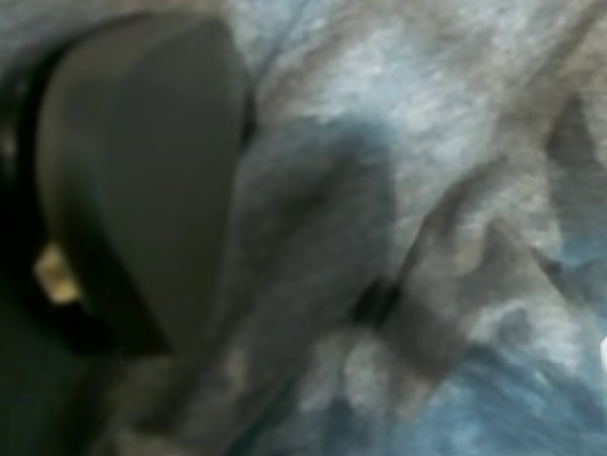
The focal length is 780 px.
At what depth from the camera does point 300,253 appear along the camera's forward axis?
163 mm

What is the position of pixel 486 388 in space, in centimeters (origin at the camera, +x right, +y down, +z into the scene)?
(3.8, 3.3, 16.4)

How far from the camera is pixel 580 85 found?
0.163 meters

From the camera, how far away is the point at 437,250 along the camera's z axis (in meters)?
0.164

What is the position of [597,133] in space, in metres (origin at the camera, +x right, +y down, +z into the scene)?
(0.065, -0.021, 0.164)

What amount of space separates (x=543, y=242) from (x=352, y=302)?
44mm

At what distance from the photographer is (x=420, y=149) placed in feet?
0.523

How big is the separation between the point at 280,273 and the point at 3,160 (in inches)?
3.52

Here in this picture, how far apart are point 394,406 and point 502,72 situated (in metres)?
0.073

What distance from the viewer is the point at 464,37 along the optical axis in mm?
153

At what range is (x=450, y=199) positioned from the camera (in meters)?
0.165

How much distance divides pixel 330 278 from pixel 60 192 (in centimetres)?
9.3

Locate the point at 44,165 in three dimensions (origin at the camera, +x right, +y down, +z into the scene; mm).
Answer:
(-22, -6, 77)

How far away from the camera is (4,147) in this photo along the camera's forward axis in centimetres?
7.8

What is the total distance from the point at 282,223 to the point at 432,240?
31mm

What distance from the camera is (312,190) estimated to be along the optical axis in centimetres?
16.1

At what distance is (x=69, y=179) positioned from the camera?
7.7 cm
